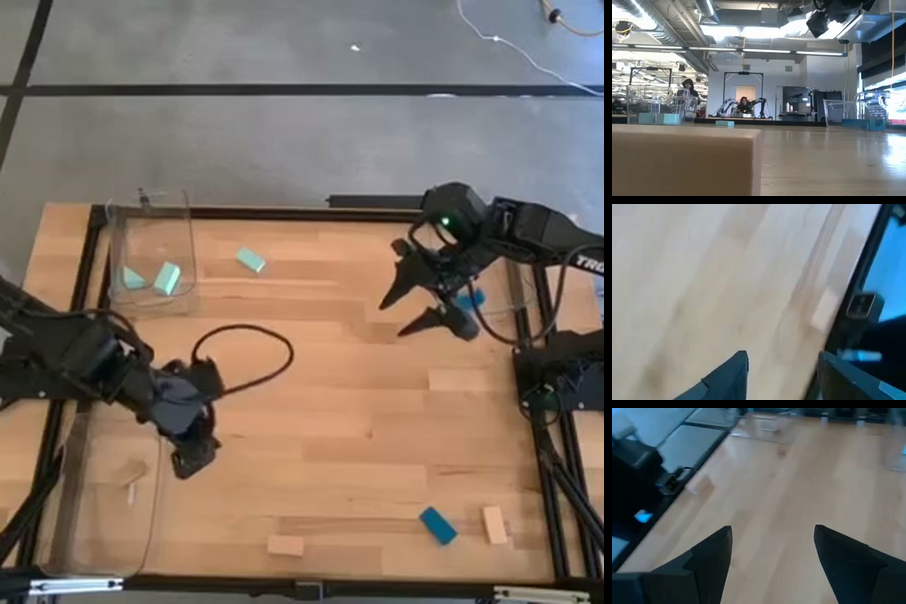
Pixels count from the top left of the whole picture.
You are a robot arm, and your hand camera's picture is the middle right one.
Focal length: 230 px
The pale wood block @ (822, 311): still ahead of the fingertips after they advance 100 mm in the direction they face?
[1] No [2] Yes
[2]
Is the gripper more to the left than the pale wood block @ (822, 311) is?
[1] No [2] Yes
[2]
